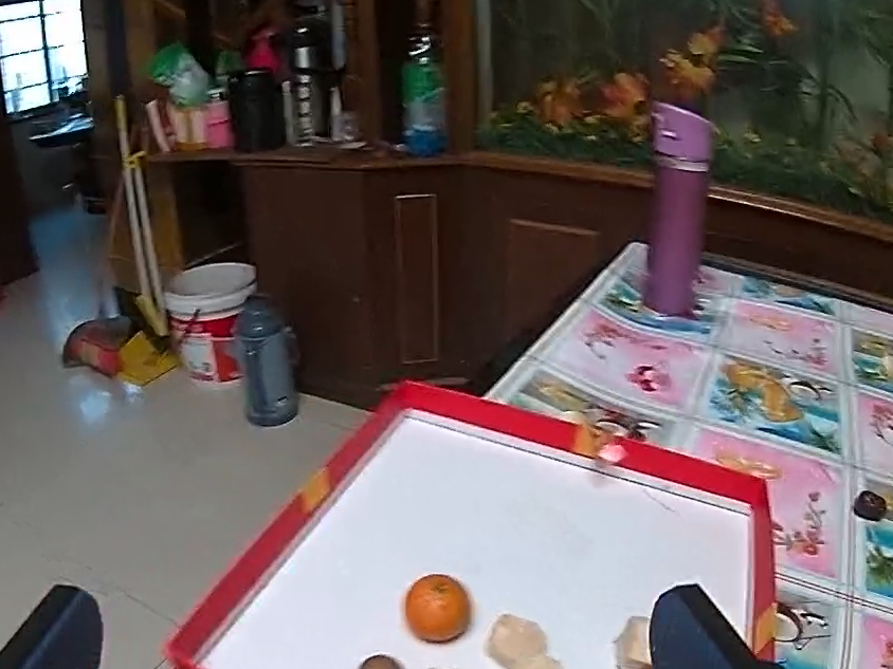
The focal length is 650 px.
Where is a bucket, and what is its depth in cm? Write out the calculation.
Pixel: (206, 295)
Edges: (195, 381), (213, 264)
Size in the image = √((213 - 195)² + (381 - 264)²) = 118 px
True size ≈ 38.2 cm
Distance from the camera = focal length · true size / size in the image = 650 · 38.2 / 118 = 210.4 cm
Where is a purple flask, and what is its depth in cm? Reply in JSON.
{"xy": [682, 137], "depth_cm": 54.9}
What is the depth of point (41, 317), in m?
2.704
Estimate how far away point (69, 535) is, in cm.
145.9
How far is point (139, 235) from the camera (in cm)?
204.5
